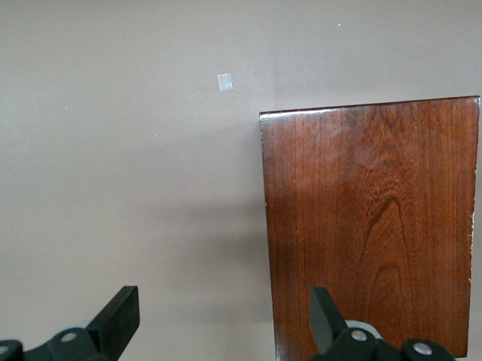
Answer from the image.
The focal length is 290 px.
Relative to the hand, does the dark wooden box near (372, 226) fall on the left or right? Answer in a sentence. With respect to the fingers, the dark wooden box near (372, 226) is located on the right.
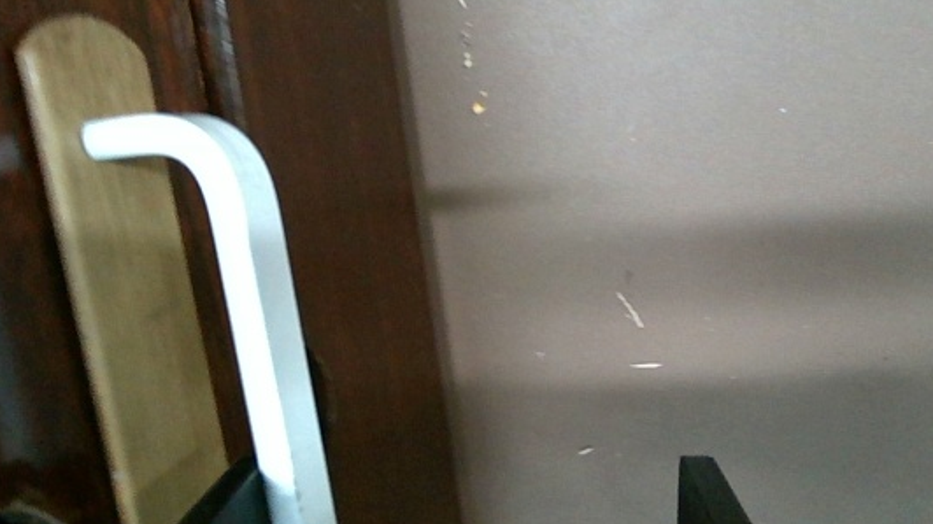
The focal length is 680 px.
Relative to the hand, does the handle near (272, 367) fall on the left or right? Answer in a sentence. With respect to the fingers, the handle near (272, 367) is located on the left.
